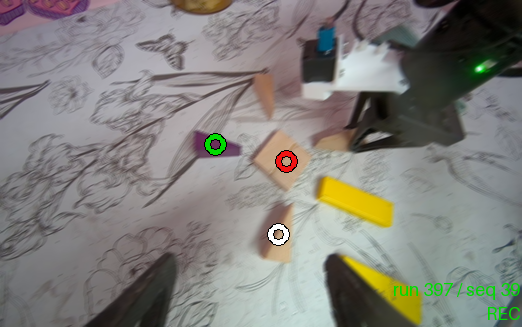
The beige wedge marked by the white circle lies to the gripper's right.
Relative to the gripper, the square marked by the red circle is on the right.
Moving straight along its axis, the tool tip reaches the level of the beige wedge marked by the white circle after 81 mm.
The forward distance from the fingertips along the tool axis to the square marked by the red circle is 157 mm.
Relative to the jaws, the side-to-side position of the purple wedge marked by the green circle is 47 mm to the left.
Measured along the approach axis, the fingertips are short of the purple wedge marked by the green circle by 153 mm.
